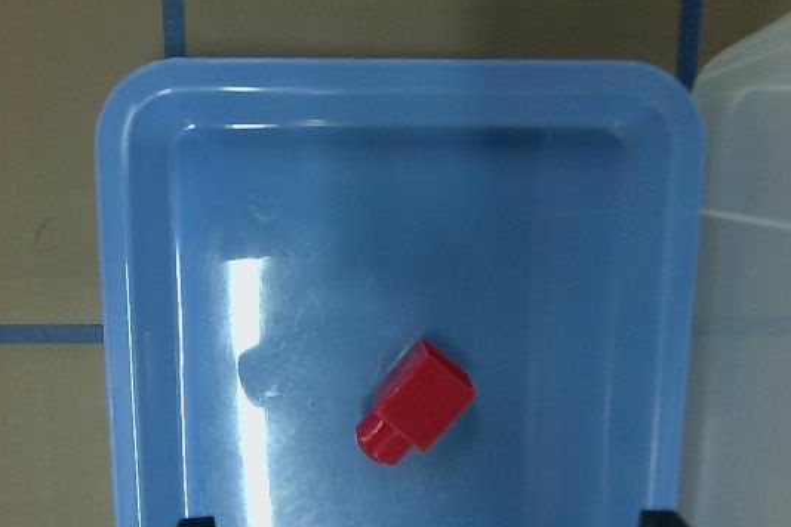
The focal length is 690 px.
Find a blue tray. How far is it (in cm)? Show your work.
Location: (308, 215)
Endpoints: (107, 346), (686, 346)
Size in pixels = 686 − 107 = 579 px
Actual size ≈ 26.0 cm
Depth = focal length × actual size ÷ size in pixels = 690 × 26.0 ÷ 579 = 31.0 cm
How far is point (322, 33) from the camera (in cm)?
31.6
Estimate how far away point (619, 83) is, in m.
0.29
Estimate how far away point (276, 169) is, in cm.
32.3
